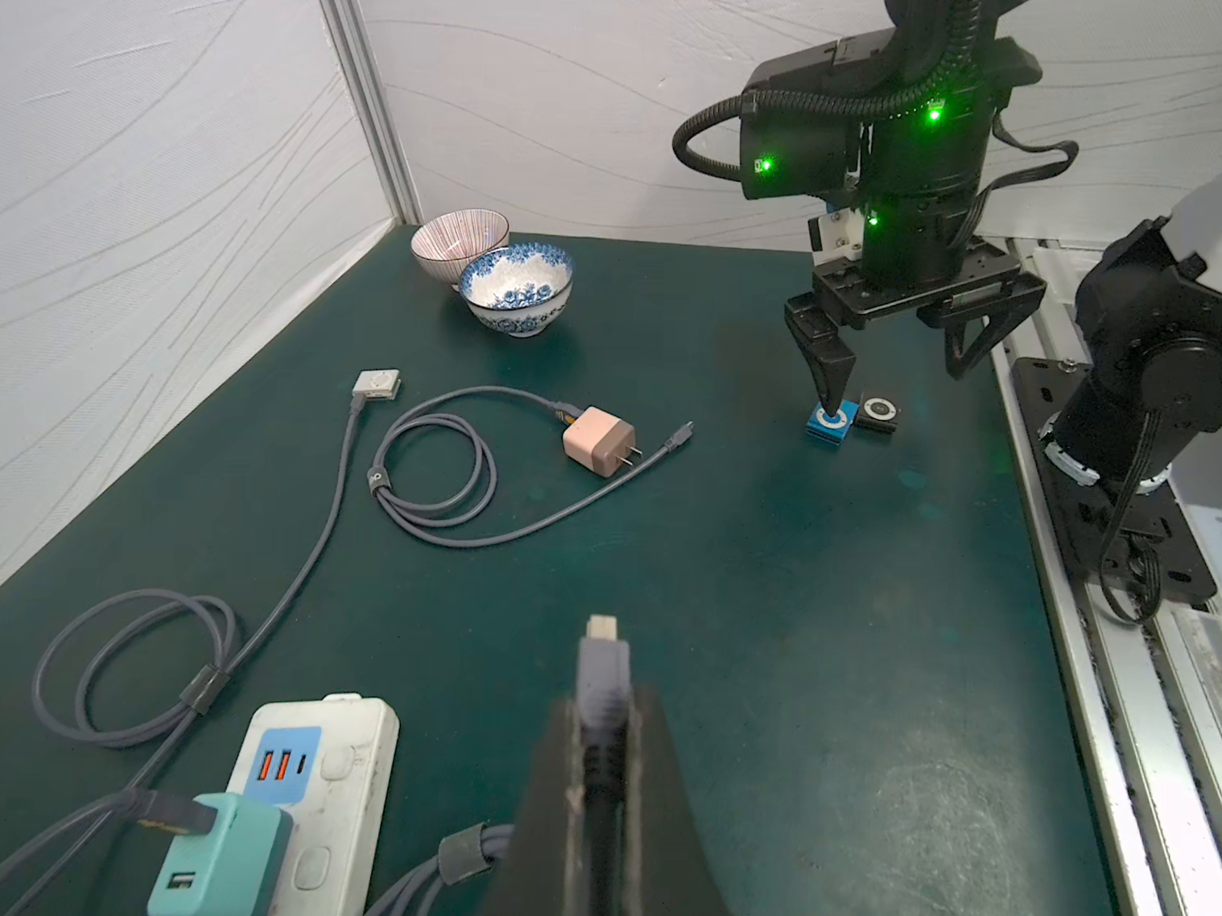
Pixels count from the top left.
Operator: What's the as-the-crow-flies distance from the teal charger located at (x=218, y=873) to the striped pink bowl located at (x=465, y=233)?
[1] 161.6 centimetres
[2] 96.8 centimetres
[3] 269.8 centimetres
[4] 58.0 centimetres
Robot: 4
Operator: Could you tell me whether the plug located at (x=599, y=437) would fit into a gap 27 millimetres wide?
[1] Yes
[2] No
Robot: 2
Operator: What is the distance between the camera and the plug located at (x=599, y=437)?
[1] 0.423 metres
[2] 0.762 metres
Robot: 1
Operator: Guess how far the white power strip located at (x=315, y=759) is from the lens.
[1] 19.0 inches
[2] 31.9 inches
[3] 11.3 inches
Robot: 3
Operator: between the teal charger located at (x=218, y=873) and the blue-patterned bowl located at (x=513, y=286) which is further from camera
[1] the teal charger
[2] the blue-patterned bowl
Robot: 2
